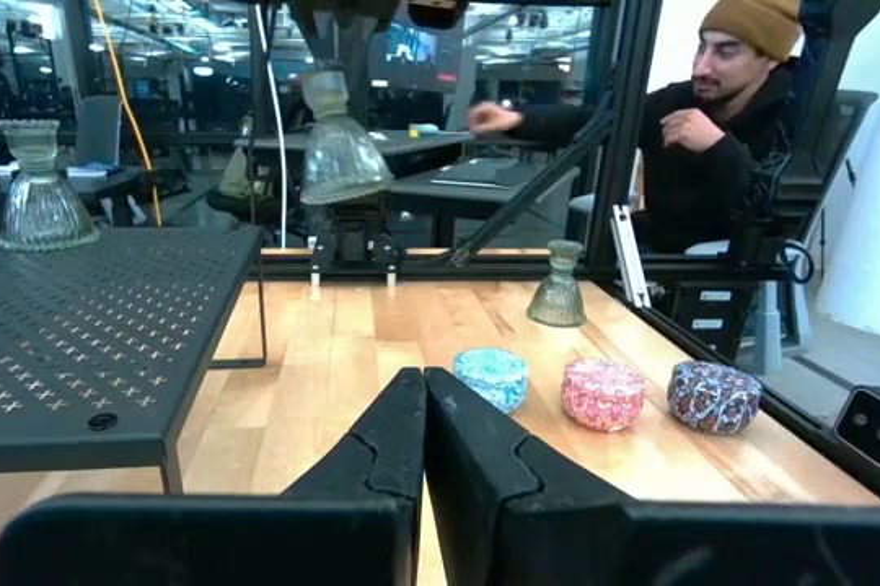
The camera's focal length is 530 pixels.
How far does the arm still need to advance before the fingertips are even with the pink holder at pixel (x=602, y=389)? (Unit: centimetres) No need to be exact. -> 27 cm.
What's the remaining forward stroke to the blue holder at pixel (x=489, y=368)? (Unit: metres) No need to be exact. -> 0.29 m.
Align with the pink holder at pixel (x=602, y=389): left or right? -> Right.
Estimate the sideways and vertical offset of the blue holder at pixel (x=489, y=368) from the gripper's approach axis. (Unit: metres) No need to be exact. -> Right: 0.09 m / down: 0.15 m.
